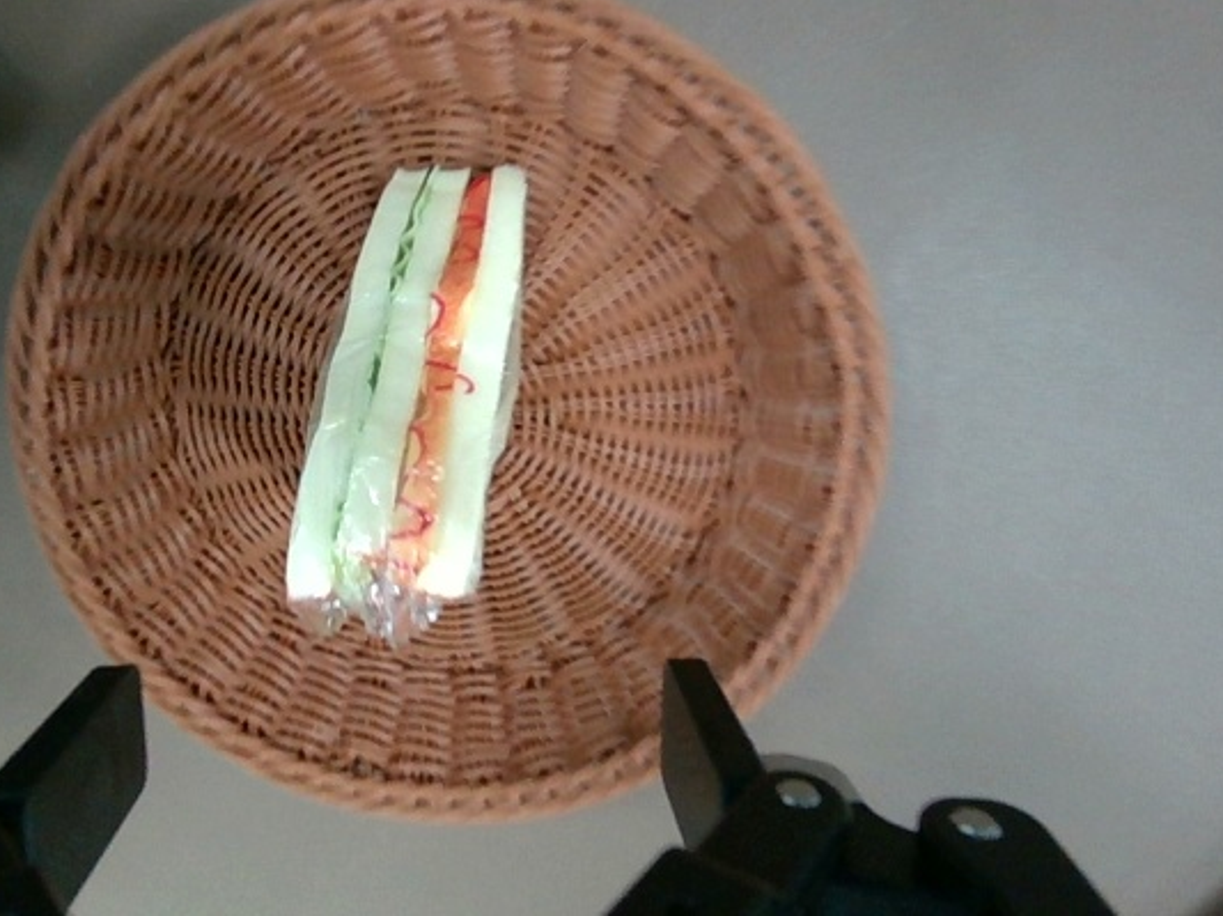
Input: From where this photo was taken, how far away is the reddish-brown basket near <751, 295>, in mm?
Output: 310mm.
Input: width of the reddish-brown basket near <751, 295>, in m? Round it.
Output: 0.29m.
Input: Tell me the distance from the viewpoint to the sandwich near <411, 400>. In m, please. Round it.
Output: 0.25m.
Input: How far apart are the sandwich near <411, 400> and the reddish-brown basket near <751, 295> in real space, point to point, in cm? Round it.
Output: 13cm.
